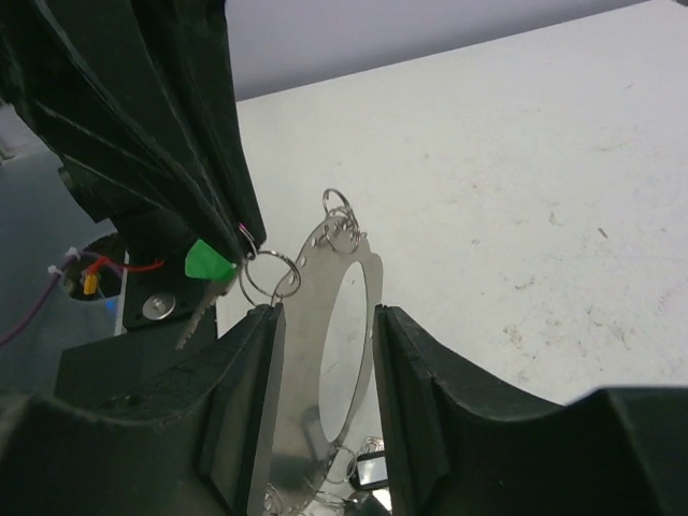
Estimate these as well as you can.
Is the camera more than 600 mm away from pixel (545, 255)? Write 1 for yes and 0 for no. 0
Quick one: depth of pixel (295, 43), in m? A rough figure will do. Its depth is about 0.64 m.
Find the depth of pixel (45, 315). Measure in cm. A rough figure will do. It's about 43 cm away.
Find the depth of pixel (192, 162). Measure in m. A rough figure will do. 0.14 m from the camera.
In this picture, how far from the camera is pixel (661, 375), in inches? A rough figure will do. 13 in or so.
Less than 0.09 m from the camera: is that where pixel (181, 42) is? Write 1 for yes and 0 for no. 0
